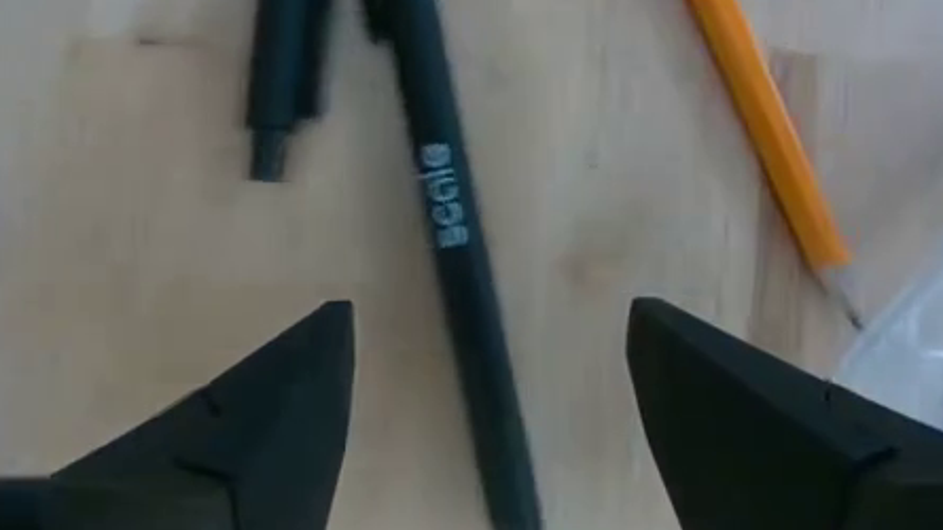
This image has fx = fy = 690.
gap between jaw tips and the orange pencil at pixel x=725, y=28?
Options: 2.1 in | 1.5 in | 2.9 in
2.9 in
